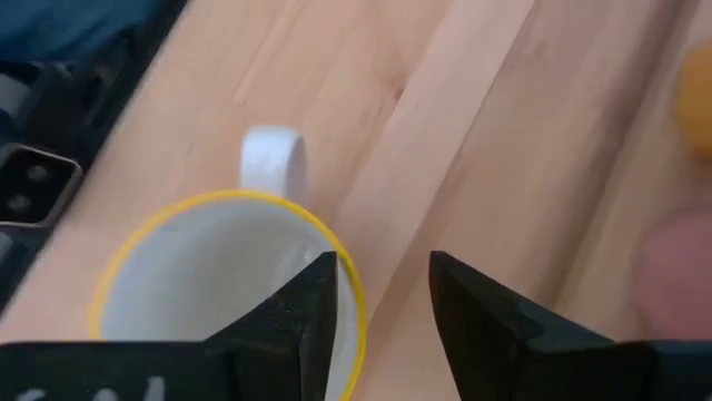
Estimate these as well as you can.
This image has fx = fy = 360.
From the camera's view, the hand is located, with respect to the mug @ (198,261), on the right.
The vertical direction in the picture that takes the mug @ (198,261) to the handle @ (273,157) is up.
To line up with the handle @ (273,157), the gripper should sidestep left.
